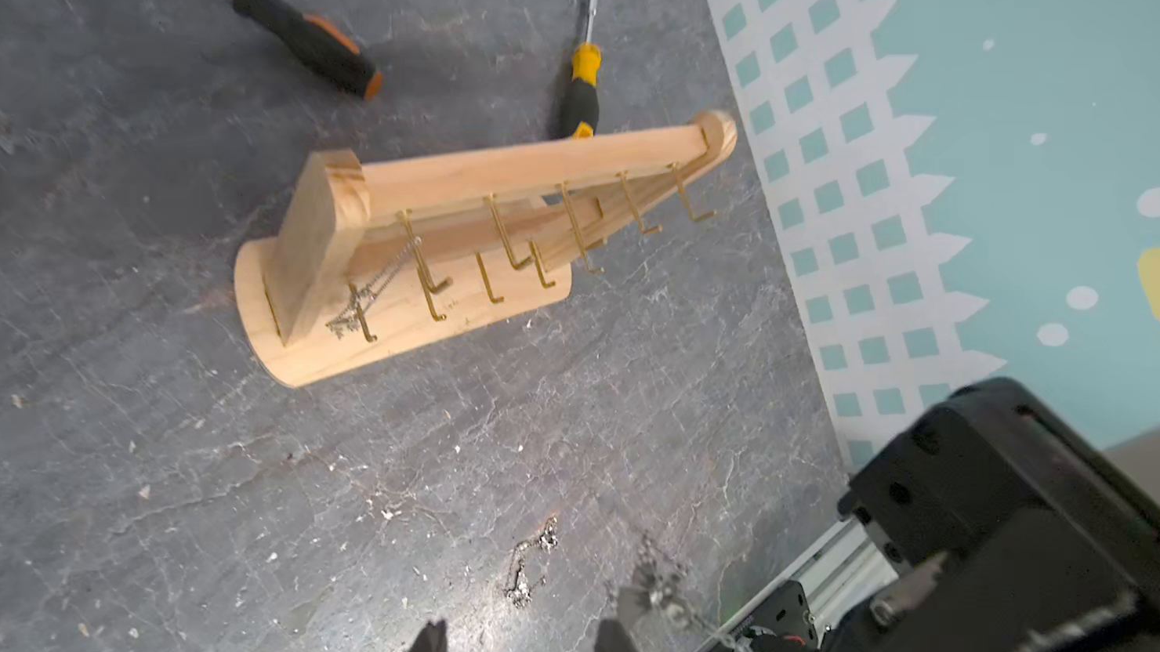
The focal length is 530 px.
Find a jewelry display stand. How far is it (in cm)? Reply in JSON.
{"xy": [459, 180], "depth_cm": 20.3}
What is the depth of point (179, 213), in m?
0.315
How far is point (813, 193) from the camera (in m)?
0.647
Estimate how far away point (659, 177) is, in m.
0.314
